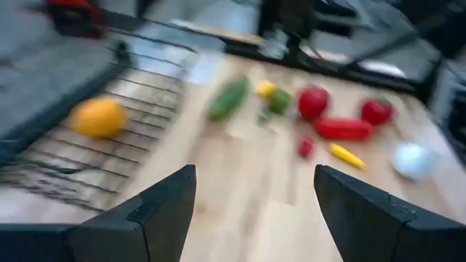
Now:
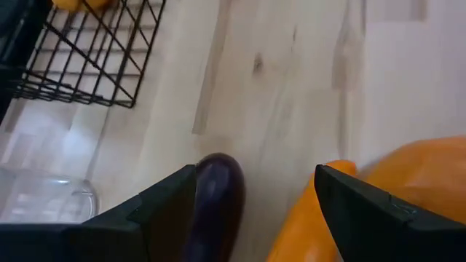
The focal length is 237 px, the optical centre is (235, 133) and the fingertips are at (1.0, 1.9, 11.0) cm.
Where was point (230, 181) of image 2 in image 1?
out of view
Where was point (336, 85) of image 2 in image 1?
[242, 233]
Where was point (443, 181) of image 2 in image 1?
out of view
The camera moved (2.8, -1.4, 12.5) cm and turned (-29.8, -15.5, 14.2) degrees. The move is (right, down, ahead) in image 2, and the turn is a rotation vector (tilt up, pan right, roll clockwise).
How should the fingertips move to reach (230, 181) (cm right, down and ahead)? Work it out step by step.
Same point in image 1: out of view, so can't triangulate
Estimated depth: about 15.2 cm
Right of the camera = (x - centre x) * depth / focal length = (230 - 235) * 15.2 / 237 = -0.3 cm
Down from the camera = (y - centre y) * depth / focal length = (181 - 133) * 15.2 / 237 = 3.1 cm
From the fingertips = (right, down, depth) - fingertips = (-0.3, 3.1, 15.2) - (1.0, 1.9, 11.0) = (-1.3, 1.2, 4.2) cm
Is that point where the fingertips would close? no
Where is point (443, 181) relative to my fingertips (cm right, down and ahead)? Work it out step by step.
Same point in image 1: out of view, so can't triangulate
Estimated depth: about 10.9 cm
Right of the camera: about 9.7 cm
Down from the camera: about 2.3 cm
From the fingertips = (right, down, depth) - fingertips = (9.7, 2.3, 10.9) - (1.0, 1.9, 11.0) = (8.7, 0.4, -0.1) cm
Is that point where the fingertips would close? no
